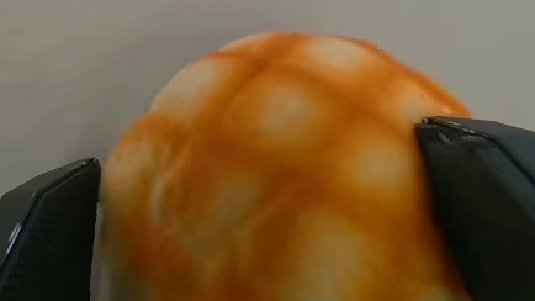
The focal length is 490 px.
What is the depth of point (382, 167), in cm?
8.0
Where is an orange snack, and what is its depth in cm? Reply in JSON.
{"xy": [277, 257], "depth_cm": 7.3}
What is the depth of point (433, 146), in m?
0.08
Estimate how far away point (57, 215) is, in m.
0.08
